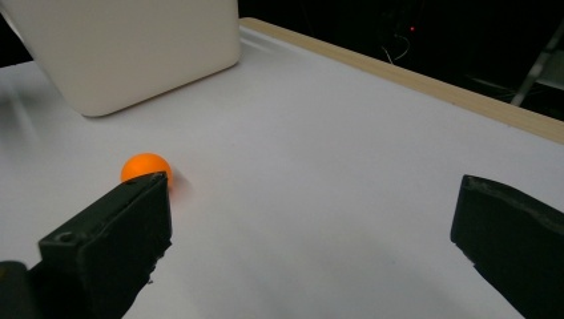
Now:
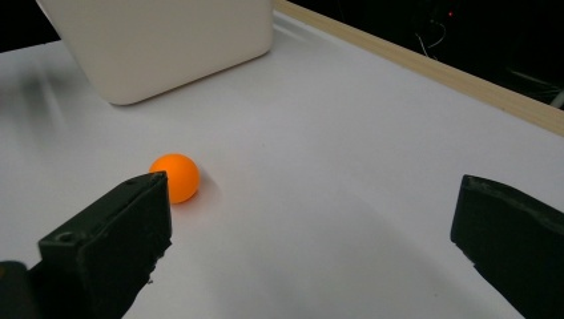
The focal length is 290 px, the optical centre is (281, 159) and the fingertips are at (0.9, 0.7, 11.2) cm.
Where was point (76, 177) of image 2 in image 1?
[50, 184]
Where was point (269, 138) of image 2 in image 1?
[240, 139]
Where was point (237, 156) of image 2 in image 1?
[209, 156]
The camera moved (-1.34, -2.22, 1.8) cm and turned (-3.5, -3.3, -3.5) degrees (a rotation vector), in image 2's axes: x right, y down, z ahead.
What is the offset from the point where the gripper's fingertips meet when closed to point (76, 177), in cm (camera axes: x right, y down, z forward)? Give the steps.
Same point in image 1: (50, 184)
Lens distortion: small
Corrected for the turn = (50, 184) rotated by (3.5, 3.3, 3.5) degrees = (76, 153)
Parallax in y = 153 - 177 = -24 px
Pixels from centre = 153 - 159 = -6 px
Depth = (focal length * move down - pixels from centre * move ahead) / parallax = (290 * (-2.22) - (-6) * 1.8) / (-24) = (-643.8 - (-10.8)) / (-24) = -633 / (-24) = 26.4 cm
Right of the camera ≈ -18.9 cm
Down from the camera ≈ 1.7 cm
From the fingertips = (right, down, depth) - fingertips = (-18.9, 1.7, 26.4) - (0.9, 0.7, 11.2) = (-19.8, 1.0, 15.2) cm
Would the fingertips close on that exact spot? no
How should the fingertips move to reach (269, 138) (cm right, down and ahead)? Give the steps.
Same point in image 1: (240, 139)
Lens distortion: small
Corrected for the turn = (240, 139) rotated by (3.5, 3.3, 3.5) degrees = (259, 119)
Parallax in y = 119 - 138 = -19 px
Pixels from centre = 119 - 159 = -40 px
Depth = (focal length * move down - pixels from centre * move ahead) / parallax = (290 * (-2.22) - (-40) * 1.8) / (-19) = (-643.8 - (-72)) / (-19) = -571.8 / (-19) = 30.1 cm
Right of the camera = (x - centre x) * depth / focal length = (269 - 281) * 30.1 / 290 = -1.2 cm
Down from the camera = (y - centre y) * depth / focal length = (138 - 159) * 30.1 / 290 = -2.2 cm
From the fingertips = (right, down, depth) - fingertips = (-1.2, -2.2, 30.1) - (0.9, 0.7, 11.2) = (-2.1, -2.9, 18.9) cm
Would the fingertips close on that exact spot? no
